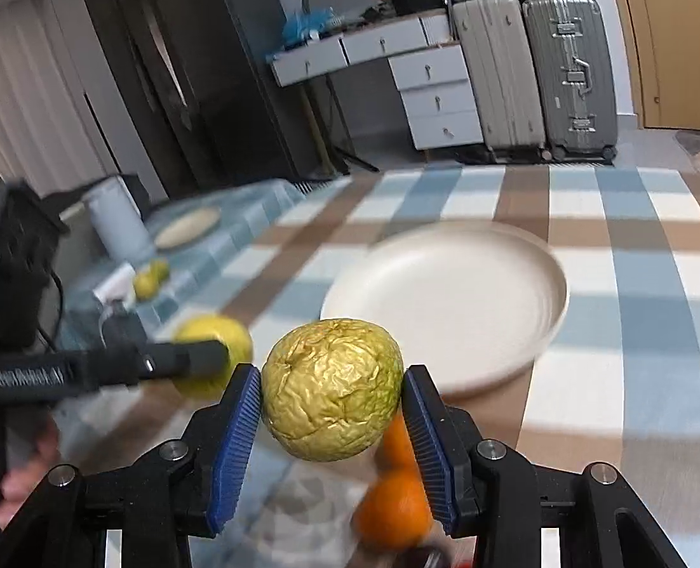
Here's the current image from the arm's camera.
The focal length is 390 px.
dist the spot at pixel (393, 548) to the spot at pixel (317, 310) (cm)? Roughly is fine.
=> Around 24 cm
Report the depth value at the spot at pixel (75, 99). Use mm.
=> Around 2513 mm
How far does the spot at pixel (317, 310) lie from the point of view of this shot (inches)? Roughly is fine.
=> Around 15 in
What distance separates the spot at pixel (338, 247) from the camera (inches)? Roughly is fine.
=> Around 18 in
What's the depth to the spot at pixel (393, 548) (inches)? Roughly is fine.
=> Around 6 in
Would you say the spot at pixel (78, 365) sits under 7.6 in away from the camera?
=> Yes
